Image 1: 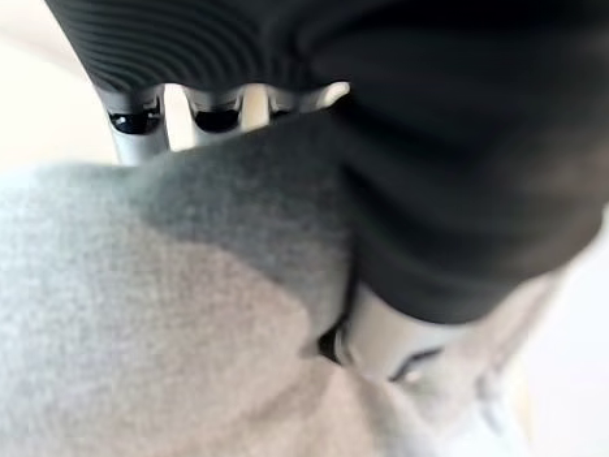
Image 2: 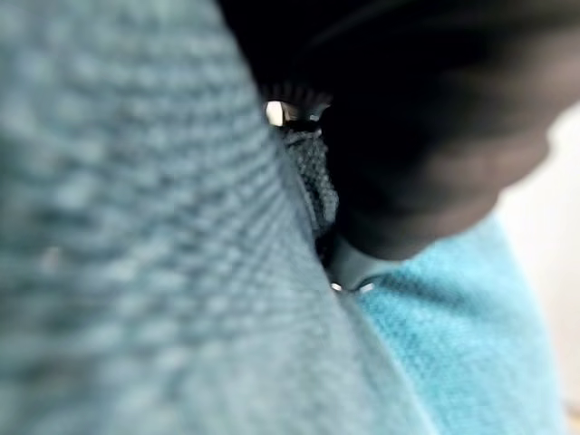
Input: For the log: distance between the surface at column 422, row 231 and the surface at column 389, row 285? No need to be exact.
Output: 4 centimetres
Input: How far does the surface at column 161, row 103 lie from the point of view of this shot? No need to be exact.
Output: 4 centimetres
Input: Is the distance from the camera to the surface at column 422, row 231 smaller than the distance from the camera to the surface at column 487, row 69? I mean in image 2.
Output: No
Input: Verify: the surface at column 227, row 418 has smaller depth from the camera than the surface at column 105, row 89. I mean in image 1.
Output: Yes
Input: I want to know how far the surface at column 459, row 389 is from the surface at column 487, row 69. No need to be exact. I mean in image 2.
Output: 9 centimetres
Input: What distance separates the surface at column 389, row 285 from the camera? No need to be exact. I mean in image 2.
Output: 10 centimetres
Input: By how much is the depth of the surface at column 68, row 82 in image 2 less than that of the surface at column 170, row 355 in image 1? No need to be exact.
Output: 4 centimetres
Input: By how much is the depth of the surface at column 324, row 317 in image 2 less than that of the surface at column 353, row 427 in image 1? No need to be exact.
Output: 3 centimetres
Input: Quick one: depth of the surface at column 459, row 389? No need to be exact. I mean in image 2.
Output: 9 centimetres
